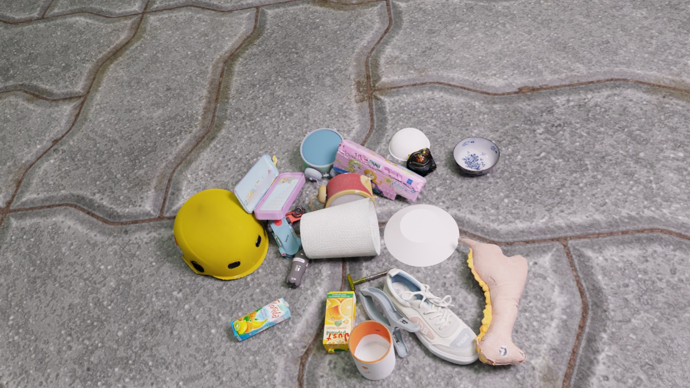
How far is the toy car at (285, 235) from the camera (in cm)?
117.0
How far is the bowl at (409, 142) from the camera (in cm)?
132.0
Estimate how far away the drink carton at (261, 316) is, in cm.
107.0
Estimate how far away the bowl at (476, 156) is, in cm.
124.2
